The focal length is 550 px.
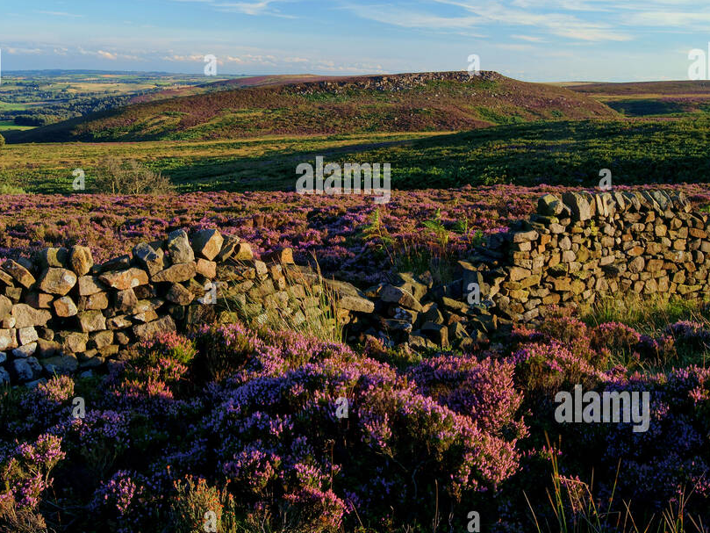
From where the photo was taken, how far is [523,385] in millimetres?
5609

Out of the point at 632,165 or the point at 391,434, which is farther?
the point at 632,165

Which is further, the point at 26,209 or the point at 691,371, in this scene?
the point at 26,209

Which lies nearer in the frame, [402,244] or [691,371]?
[691,371]

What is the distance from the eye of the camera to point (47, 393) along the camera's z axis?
16.4ft

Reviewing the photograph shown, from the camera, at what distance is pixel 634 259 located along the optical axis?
994 cm

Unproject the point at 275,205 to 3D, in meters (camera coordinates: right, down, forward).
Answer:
(-2.93, -2.24, 19.98)

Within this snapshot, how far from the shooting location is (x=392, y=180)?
3636 centimetres

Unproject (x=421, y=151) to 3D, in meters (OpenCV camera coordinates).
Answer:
(6.19, -10.80, 50.95)

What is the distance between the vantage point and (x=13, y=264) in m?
5.93

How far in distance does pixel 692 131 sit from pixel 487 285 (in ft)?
153

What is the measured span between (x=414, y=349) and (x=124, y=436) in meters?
3.66

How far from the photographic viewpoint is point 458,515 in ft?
12.9

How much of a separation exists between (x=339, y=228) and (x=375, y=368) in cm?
951

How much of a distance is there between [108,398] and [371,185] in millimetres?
30991

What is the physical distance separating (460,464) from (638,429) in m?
1.59

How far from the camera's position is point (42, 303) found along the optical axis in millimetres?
5867

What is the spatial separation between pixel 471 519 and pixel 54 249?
5.07 metres

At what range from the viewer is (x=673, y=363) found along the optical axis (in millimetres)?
6607

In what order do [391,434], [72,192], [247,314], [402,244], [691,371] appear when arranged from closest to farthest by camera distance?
[391,434]
[691,371]
[247,314]
[402,244]
[72,192]

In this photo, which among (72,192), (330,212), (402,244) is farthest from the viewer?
(72,192)

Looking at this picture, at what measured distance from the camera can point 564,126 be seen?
58416 mm

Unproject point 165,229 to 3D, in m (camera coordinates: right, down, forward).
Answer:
(-5.39, -1.07, 15.52)
